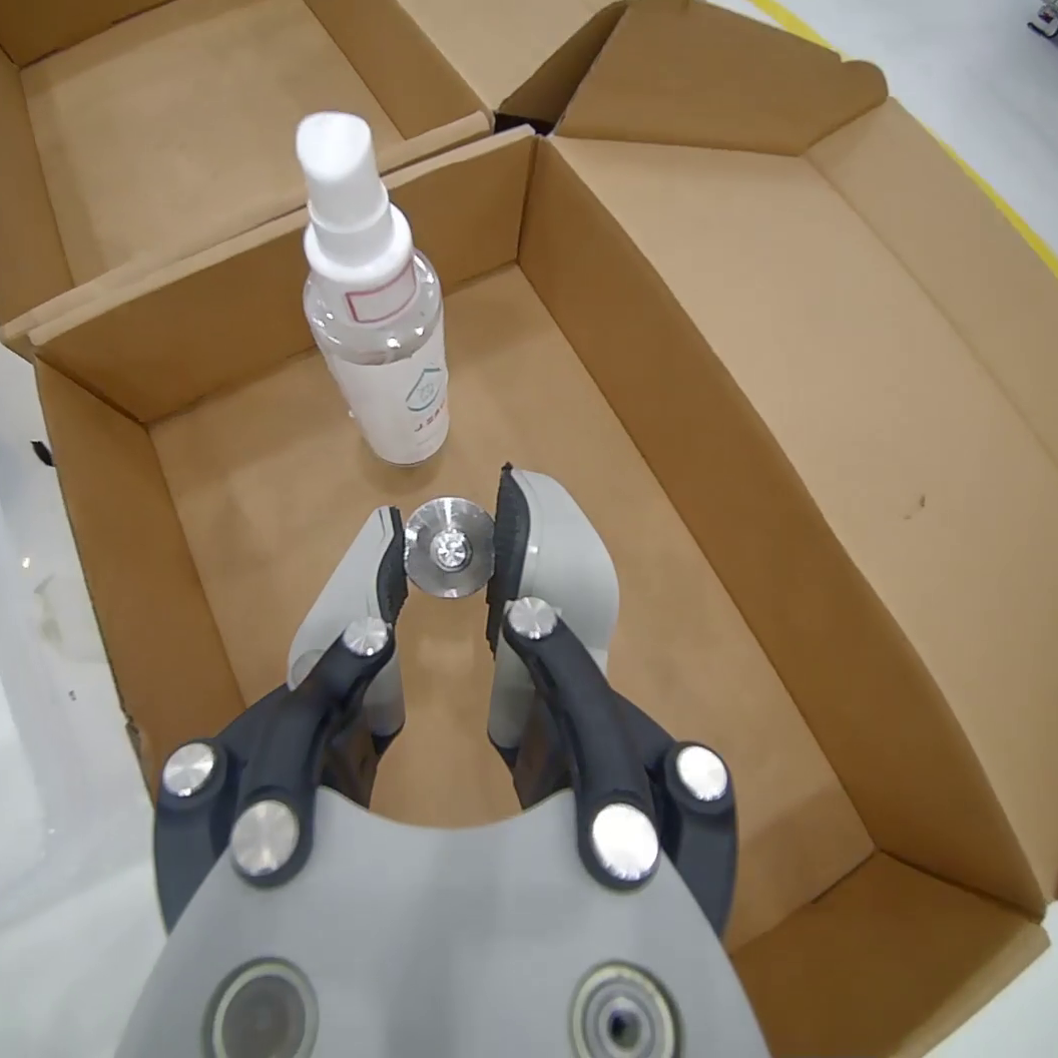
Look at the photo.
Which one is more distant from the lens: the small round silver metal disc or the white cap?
Of the two, the small round silver metal disc and the white cap, the farther is the small round silver metal disc.

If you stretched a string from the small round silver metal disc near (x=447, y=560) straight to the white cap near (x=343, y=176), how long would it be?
Between the small round silver metal disc and the white cap, the distance is 9 cm.

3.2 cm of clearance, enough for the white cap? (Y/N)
Y.

